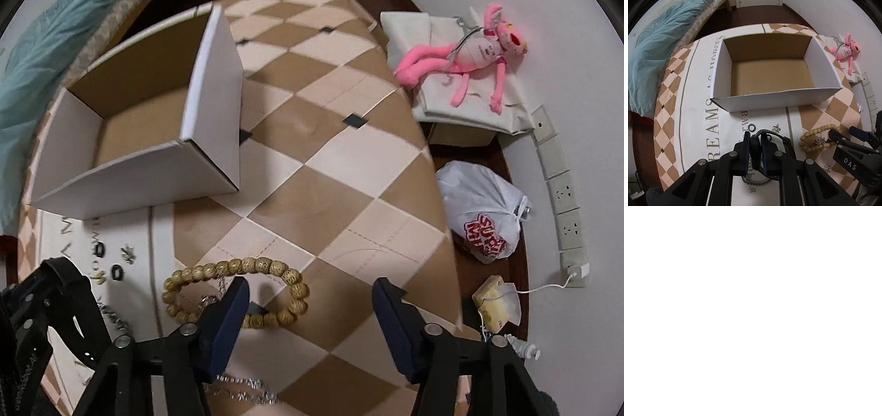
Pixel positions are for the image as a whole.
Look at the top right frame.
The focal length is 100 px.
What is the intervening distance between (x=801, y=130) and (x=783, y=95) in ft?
0.266

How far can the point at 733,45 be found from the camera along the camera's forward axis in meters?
0.171

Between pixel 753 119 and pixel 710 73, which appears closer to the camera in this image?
pixel 753 119

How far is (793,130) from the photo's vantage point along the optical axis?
158mm

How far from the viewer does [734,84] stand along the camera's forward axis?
19.3 cm

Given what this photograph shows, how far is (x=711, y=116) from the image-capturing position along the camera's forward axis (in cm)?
17.7

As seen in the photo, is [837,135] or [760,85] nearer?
[837,135]

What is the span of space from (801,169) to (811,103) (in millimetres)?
132

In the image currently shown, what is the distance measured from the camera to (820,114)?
163 mm

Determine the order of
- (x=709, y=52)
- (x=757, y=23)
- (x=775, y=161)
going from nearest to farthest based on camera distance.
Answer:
(x=775, y=161) < (x=709, y=52) < (x=757, y=23)

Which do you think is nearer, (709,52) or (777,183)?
(777,183)

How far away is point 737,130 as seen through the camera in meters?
0.165

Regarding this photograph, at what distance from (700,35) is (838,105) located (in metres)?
1.572

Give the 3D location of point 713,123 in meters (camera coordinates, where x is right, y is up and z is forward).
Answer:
(-0.075, -0.036, 0.172)

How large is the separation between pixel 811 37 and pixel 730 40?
0.161m

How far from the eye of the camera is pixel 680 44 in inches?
12.53

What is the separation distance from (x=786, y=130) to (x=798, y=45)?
0.172m

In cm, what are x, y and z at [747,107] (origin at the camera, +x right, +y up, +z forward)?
(-1.1, -0.6, 15.1)

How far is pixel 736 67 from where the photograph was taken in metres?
0.206

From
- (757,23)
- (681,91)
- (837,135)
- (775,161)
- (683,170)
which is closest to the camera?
(775,161)

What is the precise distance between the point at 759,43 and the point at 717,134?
0.189m

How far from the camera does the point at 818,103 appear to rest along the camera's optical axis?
166mm

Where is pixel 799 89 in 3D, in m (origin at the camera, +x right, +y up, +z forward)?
(0.052, 0.016, 0.109)
